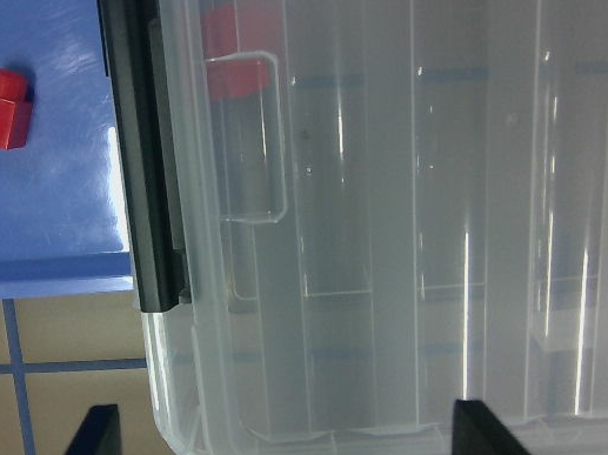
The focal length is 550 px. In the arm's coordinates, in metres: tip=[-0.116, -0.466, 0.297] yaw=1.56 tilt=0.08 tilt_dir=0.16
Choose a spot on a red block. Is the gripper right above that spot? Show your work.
Red block: at (0, 115)
Where the gripper would land: (253, 219)
Offset right in the picture ≈ -0.188 m
Offset up in the picture ≈ 0.090 m
Picture right, in the arm's axes = (cos(yaw), sin(yaw)) = (cos(1.56), sin(1.56)) = (0.011, 1.000)
Picture up, in the arm's axes = (-sin(yaw), cos(yaw)) = (-1.000, 0.011)
Move = offset right × picture right + offset up × picture up = -0.188 × (0.011, 1.000) + 0.090 × (-1.000, 0.011) = (-0.092, -0.187) m
New position = tip + move = (-0.116, -0.466) + (-0.092, -0.187) = (-0.208, -0.653) m
Length of the move = √((-0.092)² + (-0.187)²) = 0.208 m
Lined up (within 0.02 m)? 0.208 ≥ 0.02, so no
